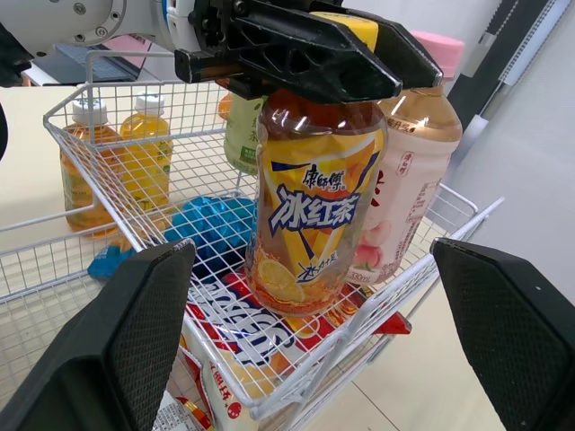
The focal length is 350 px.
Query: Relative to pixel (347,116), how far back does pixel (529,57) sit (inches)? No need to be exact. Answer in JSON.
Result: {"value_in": 19}
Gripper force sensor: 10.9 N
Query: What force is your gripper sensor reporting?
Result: My gripper force sensor is reporting 10.9 N.
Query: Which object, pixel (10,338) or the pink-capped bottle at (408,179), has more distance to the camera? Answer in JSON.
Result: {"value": "pixel (10,338)"}
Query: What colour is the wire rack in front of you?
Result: The wire rack is white.
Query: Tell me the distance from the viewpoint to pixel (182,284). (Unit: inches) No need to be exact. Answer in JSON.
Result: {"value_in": 4}
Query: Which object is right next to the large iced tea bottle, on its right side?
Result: a pink-labelled bottle
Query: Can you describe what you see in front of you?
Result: A white wire rack holds several bottled drinks, with snack packets and a blue item among them. Another black gripper reaches in from above by a large bottle of iced tea, next to a bottle with a pink label. My own dark gripper fingers show at the lower left and right.
